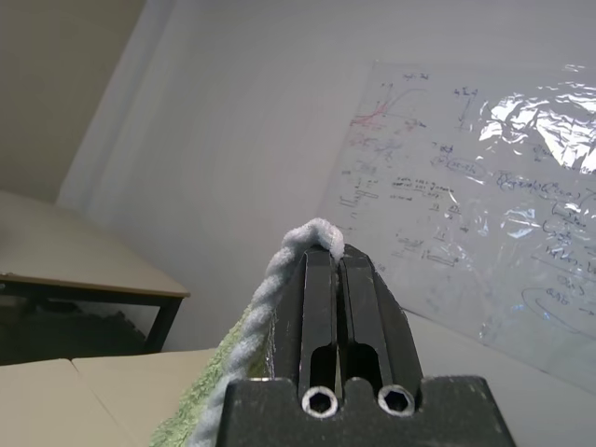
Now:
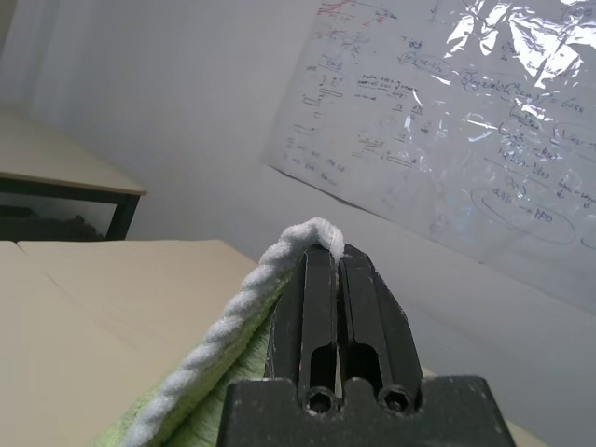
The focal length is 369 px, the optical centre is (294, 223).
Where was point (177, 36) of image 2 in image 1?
[222, 147]
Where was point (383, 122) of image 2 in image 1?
[421, 222]
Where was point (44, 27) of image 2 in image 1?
[108, 143]
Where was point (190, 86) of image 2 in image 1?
[233, 190]
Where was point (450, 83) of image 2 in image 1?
[485, 183]
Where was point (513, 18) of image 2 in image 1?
[540, 123]
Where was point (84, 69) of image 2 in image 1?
[138, 176]
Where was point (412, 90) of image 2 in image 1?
[448, 190]
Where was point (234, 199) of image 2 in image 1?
hidden
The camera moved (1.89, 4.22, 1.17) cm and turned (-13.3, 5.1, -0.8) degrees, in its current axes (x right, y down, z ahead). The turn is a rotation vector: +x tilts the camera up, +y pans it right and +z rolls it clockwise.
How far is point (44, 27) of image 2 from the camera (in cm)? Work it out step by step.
Match in image 1: (108, 143)
Lens distortion: small
With the camera's turn undone = (108, 143) rotated by (13.3, -5.1, 0.8) degrees = (48, 36)
Disparity in y = 36 - 27 = 9 px, too small to triangulate
Depth ≈ 158.8 cm
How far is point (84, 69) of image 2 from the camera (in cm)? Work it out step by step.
Match in image 1: (138, 176)
Lens distortion: small
With the camera's turn undone = (138, 176) rotated by (13.3, -5.1, 0.8) degrees = (88, 77)
Disparity in y = 77 - 69 = 8 px, too small to triangulate
Depth ≈ 155.9 cm
